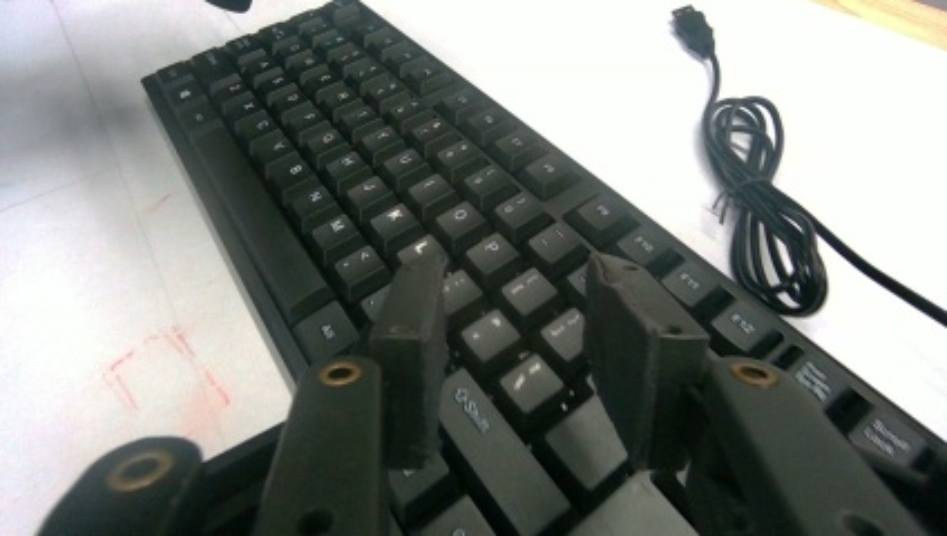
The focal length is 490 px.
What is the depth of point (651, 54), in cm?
27.1
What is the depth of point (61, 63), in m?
0.28
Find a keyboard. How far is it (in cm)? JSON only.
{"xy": [362, 166], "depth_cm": 19.2}
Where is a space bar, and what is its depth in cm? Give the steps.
Location: (300, 293)
Opposite edges: (239, 234), (277, 210)
Size in the image = √((277 − 239)² + (234 − 210)²) = 45 px
Real size ≈ 1.6 cm
Depth = focal length × real size / size in the image = 490 × 1.6 / 45 = 17.4 cm
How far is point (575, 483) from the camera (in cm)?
11.9
